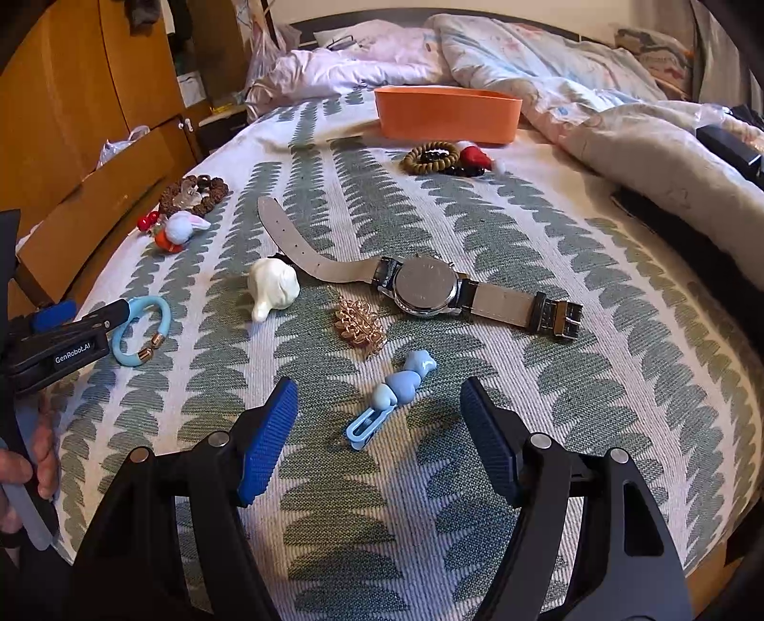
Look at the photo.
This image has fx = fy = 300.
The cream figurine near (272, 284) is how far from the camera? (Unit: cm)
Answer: 16.3 centimeters
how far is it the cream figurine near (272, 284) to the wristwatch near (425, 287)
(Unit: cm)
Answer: 8.6 centimeters
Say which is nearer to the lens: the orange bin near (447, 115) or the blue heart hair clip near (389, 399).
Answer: the blue heart hair clip
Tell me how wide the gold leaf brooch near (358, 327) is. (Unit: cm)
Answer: 2.3 centimeters
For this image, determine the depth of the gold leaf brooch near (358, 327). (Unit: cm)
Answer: 15.8 centimeters
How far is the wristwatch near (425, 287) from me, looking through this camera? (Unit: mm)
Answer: 159 millimeters
